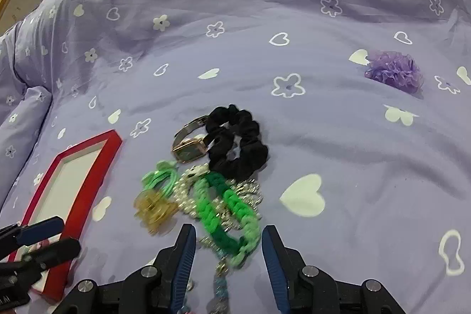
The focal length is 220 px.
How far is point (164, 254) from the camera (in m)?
0.091
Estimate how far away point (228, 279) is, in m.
0.149
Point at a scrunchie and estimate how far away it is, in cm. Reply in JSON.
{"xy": [254, 153], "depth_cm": 19.2}
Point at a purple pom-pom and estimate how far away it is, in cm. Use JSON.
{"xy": [396, 70], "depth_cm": 18.0}
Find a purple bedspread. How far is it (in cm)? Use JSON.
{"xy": [256, 20], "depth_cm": 35.8}
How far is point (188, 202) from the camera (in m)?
0.198
